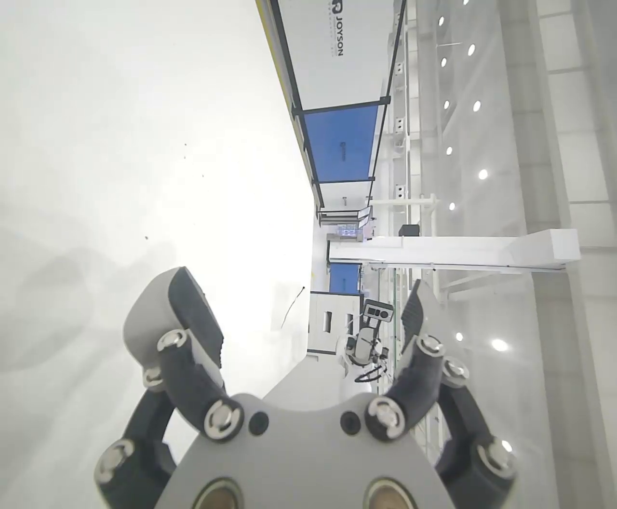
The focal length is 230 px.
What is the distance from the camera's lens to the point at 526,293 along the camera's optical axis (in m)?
2.820

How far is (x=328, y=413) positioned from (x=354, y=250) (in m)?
3.501

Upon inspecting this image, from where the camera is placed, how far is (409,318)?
0.351 feet

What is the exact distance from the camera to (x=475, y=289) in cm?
371.8

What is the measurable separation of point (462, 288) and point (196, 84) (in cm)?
486.1

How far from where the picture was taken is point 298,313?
66.0 cm

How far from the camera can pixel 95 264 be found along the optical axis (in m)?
0.123

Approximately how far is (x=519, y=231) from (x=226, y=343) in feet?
13.343

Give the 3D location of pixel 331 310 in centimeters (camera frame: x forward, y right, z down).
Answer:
(143.0, 17.8, 26.9)

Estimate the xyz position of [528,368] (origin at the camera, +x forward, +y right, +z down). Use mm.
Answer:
(2658, 2806, 1235)

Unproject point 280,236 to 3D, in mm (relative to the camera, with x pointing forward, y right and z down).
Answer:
(471, -50, -70)

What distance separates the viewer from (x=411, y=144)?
471.0 centimetres

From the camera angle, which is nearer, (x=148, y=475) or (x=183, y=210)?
(x=148, y=475)

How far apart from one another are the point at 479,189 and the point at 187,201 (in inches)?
186.25

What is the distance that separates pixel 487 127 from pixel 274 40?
3.623m

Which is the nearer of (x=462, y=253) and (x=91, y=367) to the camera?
(x=91, y=367)

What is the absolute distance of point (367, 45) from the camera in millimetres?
1777

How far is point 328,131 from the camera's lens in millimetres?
2650

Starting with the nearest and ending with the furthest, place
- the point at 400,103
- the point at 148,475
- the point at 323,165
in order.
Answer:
the point at 148,475 < the point at 323,165 < the point at 400,103

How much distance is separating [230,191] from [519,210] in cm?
411.0

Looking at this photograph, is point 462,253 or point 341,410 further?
point 462,253

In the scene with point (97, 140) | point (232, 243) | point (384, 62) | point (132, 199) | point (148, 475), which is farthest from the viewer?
point (384, 62)

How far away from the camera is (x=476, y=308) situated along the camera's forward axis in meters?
3.651
